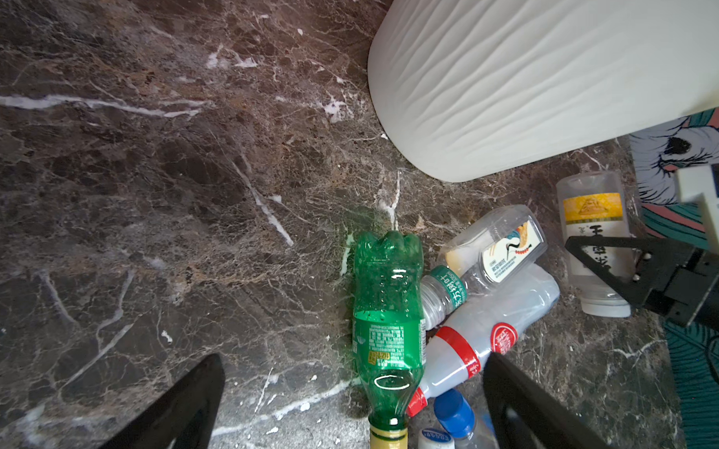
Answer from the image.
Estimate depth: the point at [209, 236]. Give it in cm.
Estimated at 20.9 centimeters.
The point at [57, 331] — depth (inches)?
Its depth is about 6.4 inches.
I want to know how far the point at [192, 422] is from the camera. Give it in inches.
Its depth is about 3.1 inches.
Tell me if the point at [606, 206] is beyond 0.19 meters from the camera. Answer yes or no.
Yes.
